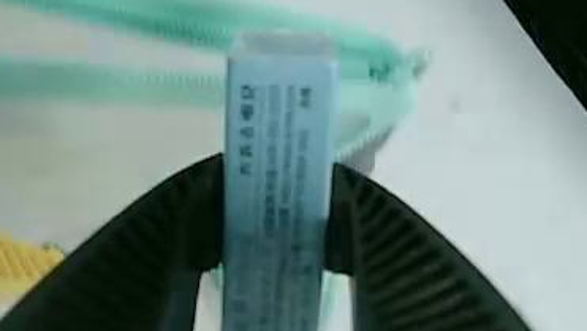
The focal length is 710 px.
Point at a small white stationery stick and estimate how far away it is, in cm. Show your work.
Position in the image: (279, 113)
Endpoints: (225, 215), (326, 223)
Apparent size = sqrt((326 - 225)^2 + (223 - 215)^2) = 101 px
Real size ≈ 1.7 cm
Distance = focal length * real size / apparent size = 710 * 1.7 / 101 = 12.0 cm
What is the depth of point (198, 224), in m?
0.109
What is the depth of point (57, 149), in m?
0.340
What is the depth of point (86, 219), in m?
0.331
